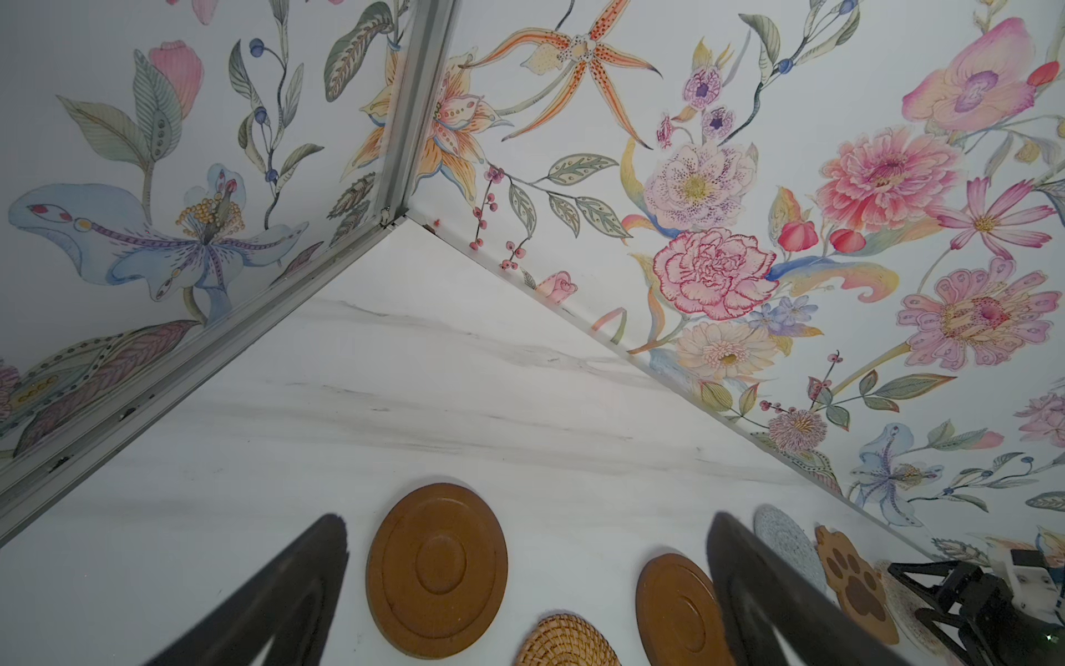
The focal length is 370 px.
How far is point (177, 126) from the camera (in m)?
0.25
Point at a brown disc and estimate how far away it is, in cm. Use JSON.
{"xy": [438, 549], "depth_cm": 29.5}
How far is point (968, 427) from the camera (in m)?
0.54
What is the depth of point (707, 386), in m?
0.61
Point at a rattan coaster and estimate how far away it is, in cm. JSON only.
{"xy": [563, 641], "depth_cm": 29.8}
